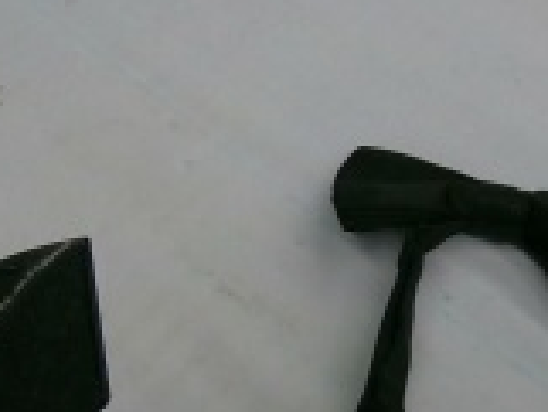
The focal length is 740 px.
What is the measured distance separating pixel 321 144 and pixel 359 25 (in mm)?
69

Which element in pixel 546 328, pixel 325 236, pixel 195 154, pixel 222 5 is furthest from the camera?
pixel 222 5

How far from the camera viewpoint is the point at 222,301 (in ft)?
0.728

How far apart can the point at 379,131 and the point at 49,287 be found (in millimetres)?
193

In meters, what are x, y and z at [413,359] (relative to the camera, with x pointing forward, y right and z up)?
(0.204, 0.040, -0.043)

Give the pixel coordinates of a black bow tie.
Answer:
[491, 209]

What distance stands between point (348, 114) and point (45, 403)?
7.98 inches

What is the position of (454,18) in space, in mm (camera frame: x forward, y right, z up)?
(301, 74, 77)

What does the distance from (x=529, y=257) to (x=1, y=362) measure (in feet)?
0.597

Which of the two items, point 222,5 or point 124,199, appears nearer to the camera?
point 124,199

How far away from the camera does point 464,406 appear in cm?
19.3

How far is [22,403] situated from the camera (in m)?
0.077

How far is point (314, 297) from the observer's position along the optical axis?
0.220 meters

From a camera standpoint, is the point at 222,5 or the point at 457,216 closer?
the point at 457,216

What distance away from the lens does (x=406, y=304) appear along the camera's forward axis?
205mm

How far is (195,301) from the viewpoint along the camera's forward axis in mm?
223

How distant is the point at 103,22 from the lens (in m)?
0.316

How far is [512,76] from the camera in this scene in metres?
0.276
